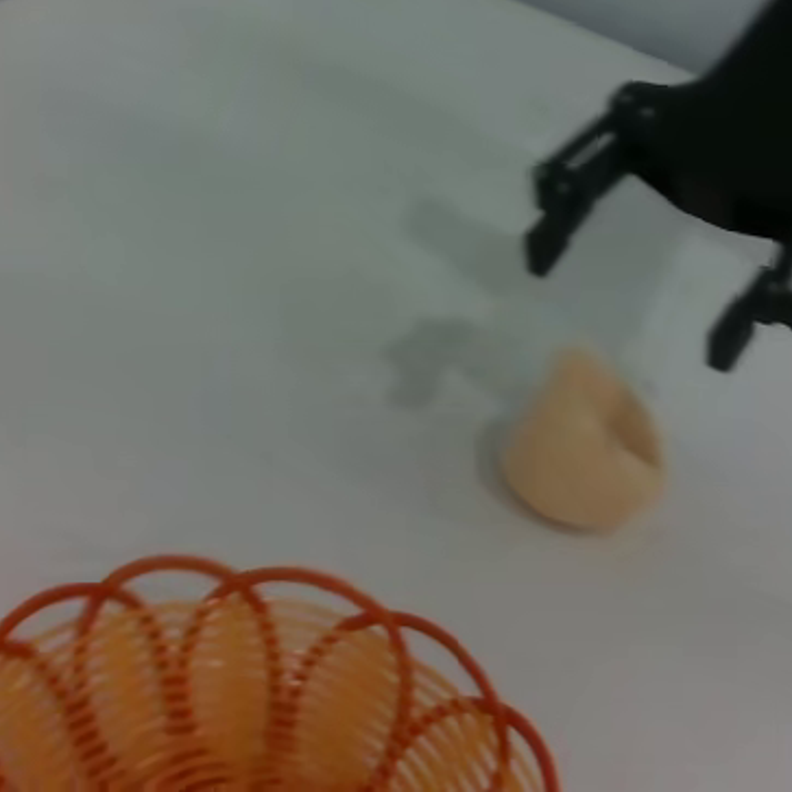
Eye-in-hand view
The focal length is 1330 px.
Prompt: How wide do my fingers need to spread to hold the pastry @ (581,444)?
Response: about 50 millimeters

